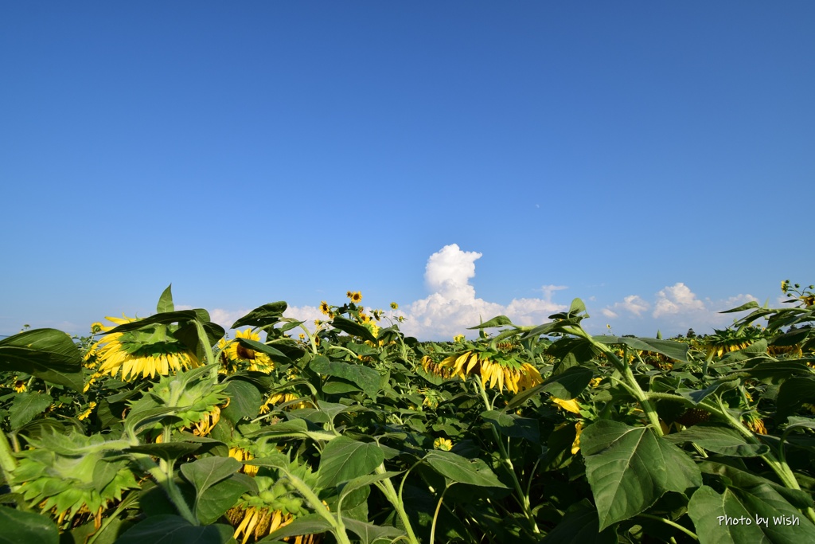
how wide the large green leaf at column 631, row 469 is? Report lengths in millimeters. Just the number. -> 191
